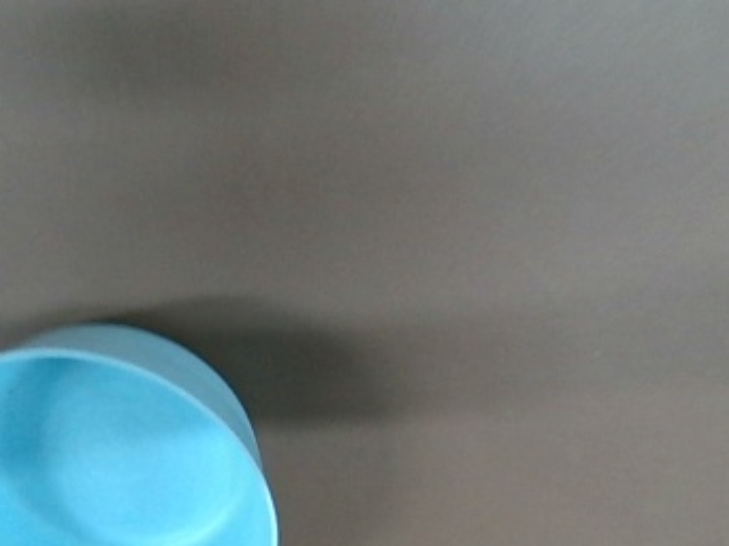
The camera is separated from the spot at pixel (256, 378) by 27 centimetres.
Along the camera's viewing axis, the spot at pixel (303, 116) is 25 centimetres out.
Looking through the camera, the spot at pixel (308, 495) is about 29 centimetres away.
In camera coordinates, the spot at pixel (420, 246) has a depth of 26 centimetres.
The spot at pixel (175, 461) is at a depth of 28 centimetres.
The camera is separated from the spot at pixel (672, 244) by 26 centimetres.
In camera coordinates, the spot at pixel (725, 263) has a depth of 26 centimetres.
